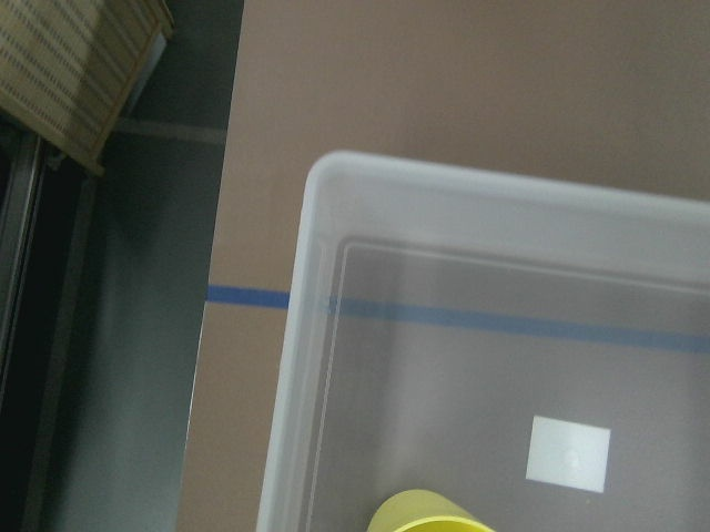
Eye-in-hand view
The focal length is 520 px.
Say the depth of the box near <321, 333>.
Around 296mm.
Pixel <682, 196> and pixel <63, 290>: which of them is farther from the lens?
Pixel <63, 290> is farther.
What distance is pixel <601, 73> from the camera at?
325mm from the camera.
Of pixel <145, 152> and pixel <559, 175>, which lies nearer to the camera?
Looks like pixel <559, 175>.
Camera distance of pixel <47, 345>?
Maybe 1085mm.
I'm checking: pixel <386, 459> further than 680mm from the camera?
no
